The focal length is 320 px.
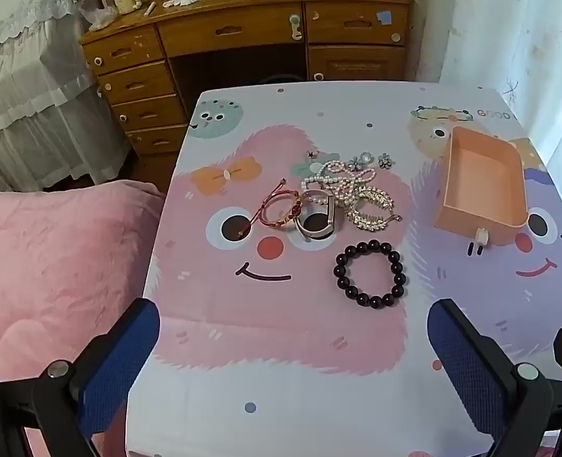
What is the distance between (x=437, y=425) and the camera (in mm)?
274

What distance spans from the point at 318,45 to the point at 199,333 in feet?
3.093

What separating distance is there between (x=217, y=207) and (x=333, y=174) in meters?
0.181

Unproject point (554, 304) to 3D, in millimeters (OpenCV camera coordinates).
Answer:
(378, 112, 313)

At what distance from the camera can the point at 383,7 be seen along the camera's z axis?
77.4cm

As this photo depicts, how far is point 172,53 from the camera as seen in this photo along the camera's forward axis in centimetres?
95.7

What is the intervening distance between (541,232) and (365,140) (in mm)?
332

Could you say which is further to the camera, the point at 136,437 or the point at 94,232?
the point at 94,232

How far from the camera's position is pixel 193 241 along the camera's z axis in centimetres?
43.7

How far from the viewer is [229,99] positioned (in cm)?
60.5

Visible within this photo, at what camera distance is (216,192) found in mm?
480

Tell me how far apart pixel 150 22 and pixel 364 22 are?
70.9 cm

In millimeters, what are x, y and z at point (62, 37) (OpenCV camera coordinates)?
(-875, -735, 868)

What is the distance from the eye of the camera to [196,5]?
2.701 ft

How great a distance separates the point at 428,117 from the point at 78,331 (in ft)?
2.609

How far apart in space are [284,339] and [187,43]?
1.004 m

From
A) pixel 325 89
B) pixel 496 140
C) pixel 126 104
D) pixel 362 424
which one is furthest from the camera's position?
pixel 126 104

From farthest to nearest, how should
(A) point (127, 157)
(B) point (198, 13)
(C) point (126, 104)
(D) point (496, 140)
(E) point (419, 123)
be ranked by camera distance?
(A) point (127, 157) > (C) point (126, 104) > (B) point (198, 13) > (E) point (419, 123) > (D) point (496, 140)

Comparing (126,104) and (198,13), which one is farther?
(126,104)

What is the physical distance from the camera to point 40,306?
54.0 cm

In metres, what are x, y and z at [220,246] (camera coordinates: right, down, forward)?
(-0.082, 0.025, 0.428)

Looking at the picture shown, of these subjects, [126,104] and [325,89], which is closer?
[325,89]

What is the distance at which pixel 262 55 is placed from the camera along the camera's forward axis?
127.4cm
